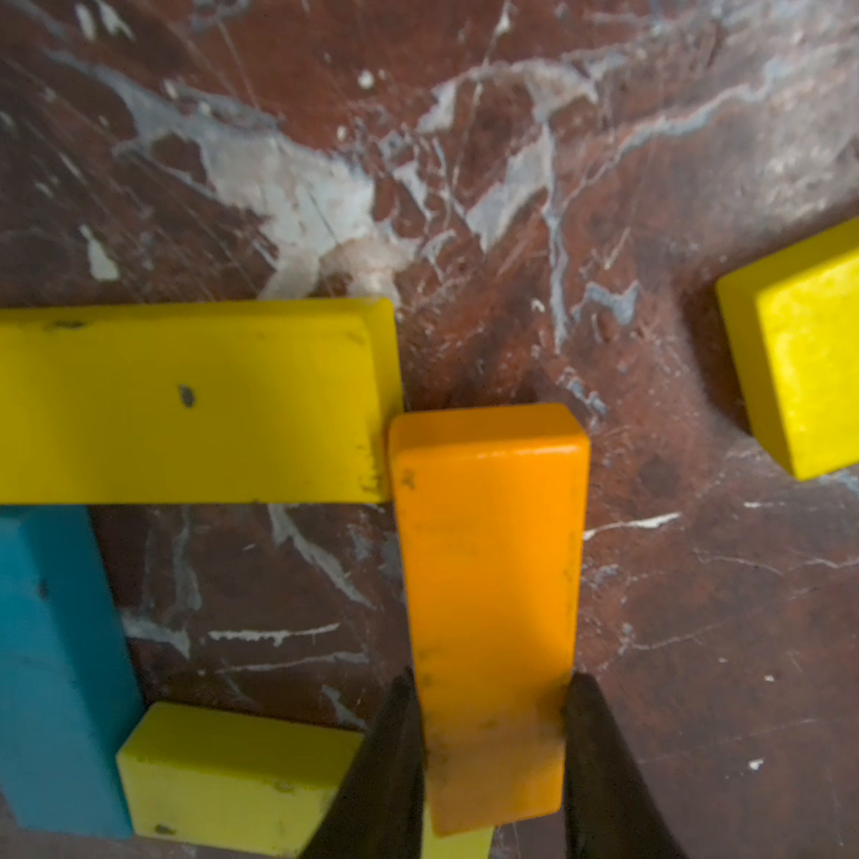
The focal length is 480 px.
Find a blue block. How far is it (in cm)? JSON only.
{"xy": [0, 570], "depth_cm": 9.0}
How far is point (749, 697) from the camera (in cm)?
11.3
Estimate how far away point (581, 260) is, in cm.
7.9
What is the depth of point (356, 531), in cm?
10.1
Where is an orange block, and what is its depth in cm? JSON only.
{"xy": [487, 469], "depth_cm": 6.8}
